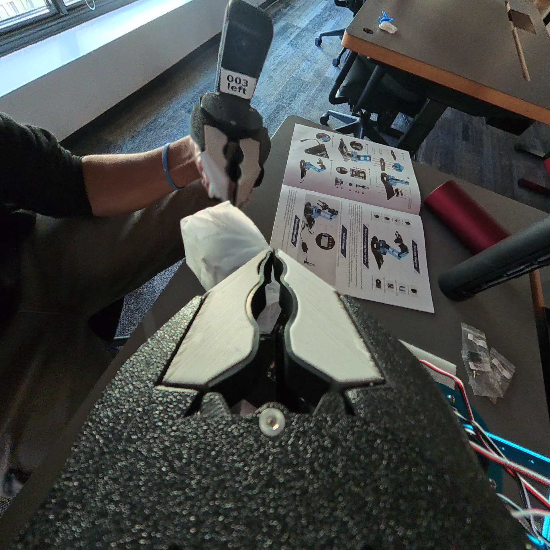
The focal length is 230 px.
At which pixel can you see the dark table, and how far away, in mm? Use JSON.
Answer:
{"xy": [446, 321], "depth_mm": 375}

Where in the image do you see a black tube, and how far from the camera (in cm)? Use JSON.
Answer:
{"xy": [494, 265], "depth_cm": 32.0}

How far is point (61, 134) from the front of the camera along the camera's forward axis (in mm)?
1247

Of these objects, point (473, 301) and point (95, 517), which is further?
point (473, 301)

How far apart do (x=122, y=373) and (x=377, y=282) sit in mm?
389

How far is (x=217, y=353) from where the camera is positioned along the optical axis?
0.235 feet

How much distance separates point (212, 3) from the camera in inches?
72.62

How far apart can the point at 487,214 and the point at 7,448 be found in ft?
2.77

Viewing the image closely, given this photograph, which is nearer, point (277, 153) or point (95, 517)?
point (95, 517)

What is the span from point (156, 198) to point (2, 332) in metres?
0.30

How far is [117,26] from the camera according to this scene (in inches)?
53.72

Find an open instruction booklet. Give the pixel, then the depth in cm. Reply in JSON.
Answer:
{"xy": [351, 214], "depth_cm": 44.4}

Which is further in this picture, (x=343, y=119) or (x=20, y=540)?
(x=343, y=119)

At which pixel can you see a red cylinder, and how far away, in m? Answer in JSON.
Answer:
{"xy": [464, 220], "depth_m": 0.427}

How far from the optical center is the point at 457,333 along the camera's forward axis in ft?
1.21

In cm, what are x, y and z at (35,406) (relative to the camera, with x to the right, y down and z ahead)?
(-35.1, 19.4, 33.9)

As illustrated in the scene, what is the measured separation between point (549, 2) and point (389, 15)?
759.7 cm

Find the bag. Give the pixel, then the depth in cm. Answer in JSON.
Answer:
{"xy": [220, 241], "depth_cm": 17.3}

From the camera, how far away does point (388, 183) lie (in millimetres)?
489

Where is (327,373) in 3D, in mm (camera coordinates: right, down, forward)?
(15, 28, 66)

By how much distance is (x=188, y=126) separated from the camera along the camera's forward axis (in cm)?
156.5

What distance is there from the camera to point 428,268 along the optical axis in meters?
0.42
